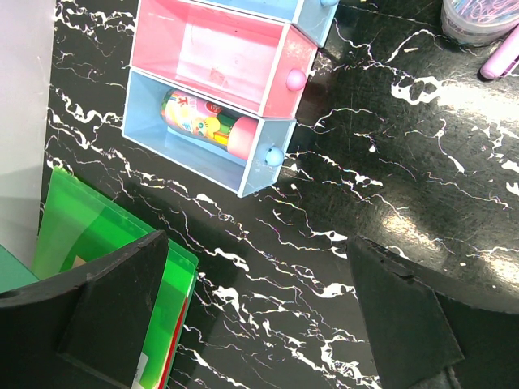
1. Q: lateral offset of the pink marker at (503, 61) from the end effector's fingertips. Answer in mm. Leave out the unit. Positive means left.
-180
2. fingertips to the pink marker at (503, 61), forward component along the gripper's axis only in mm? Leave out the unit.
145
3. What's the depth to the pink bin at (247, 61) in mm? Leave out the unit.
340
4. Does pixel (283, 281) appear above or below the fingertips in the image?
below
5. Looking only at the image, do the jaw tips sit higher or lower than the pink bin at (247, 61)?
lower
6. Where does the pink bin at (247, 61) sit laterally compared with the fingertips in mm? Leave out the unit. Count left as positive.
+14
